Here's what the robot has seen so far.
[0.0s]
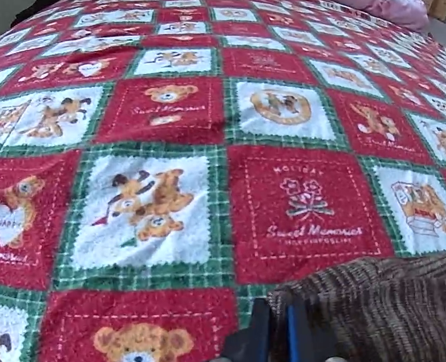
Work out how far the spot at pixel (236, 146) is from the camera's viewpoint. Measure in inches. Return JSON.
{"value_in": 7.7}
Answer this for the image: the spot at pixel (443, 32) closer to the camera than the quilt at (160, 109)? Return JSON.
{"value": false}
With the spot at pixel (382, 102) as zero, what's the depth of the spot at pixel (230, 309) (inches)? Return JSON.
{"value_in": -6.4}
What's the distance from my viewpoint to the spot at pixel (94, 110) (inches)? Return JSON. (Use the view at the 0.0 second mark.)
{"value_in": 8.8}
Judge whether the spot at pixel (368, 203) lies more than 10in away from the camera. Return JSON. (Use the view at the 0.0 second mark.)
{"value": false}
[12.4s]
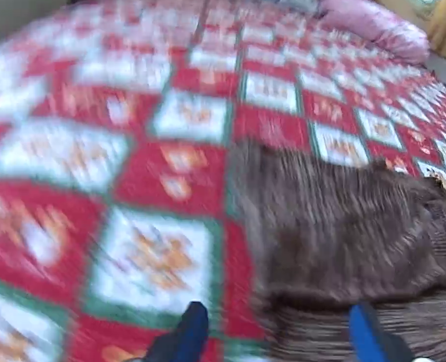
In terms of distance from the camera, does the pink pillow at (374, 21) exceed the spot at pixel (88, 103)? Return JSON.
{"value": true}
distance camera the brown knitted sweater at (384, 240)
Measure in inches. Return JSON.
{"value_in": 9.4}
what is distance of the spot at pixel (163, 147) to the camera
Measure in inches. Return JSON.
{"value_in": 10.9}
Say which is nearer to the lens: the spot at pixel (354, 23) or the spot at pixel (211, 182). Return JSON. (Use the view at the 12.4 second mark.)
{"value": "spot at pixel (211, 182)"}
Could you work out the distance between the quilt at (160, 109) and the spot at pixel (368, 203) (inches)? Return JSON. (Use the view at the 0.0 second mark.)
{"value_in": 6.4}
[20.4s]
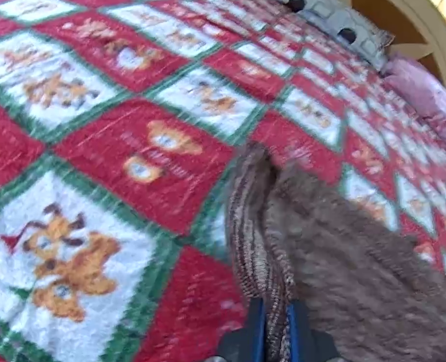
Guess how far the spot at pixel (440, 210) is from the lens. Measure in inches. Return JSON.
{"value_in": 15.9}
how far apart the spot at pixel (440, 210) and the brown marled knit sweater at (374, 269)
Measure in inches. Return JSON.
{"value_in": 13.6}
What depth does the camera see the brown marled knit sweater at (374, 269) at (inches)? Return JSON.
{"value_in": 7.0}
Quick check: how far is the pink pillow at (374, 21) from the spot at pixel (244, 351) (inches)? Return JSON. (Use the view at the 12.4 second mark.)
{"value_in": 58.2}
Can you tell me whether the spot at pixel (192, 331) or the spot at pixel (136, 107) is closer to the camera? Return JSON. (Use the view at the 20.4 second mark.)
{"value": "spot at pixel (192, 331)"}
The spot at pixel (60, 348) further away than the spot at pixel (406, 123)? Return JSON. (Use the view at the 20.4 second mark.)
{"value": false}
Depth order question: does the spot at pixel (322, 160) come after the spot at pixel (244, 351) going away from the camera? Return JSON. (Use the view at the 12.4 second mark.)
{"value": true}
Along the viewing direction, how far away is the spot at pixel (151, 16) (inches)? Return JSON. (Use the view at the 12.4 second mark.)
{"value_in": 25.0}
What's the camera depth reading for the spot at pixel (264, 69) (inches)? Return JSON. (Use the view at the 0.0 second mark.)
{"value_in": 11.2}
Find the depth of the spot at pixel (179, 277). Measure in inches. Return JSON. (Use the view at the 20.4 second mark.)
{"value_in": 5.4}
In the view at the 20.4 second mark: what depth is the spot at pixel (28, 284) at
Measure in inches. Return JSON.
{"value_in": 3.9}
